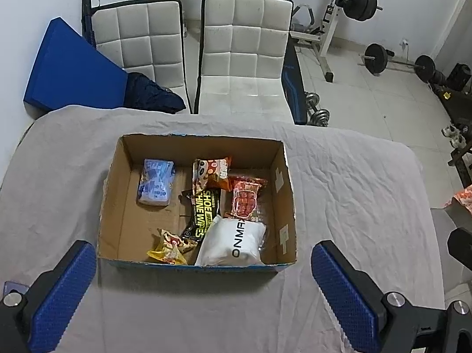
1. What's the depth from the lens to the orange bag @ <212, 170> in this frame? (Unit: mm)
517mm
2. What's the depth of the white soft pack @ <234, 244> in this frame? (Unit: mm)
429mm
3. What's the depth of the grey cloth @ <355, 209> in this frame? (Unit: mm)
550mm
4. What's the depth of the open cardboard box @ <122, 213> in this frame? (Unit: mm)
517mm
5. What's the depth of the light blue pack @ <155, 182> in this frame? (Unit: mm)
528mm
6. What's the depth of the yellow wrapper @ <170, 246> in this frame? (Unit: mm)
453mm
